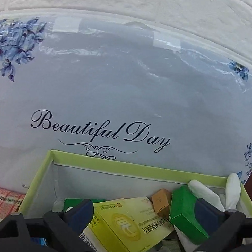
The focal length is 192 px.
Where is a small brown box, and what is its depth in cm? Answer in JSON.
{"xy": [161, 202], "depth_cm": 25.0}
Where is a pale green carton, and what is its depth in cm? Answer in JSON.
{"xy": [105, 166], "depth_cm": 24.0}
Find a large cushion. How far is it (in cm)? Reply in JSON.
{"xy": [120, 91], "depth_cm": 19.6}
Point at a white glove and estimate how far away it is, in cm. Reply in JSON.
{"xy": [232, 186], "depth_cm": 25.5}
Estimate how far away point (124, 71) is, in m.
0.185
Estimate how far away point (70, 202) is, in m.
0.264
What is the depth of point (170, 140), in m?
0.233
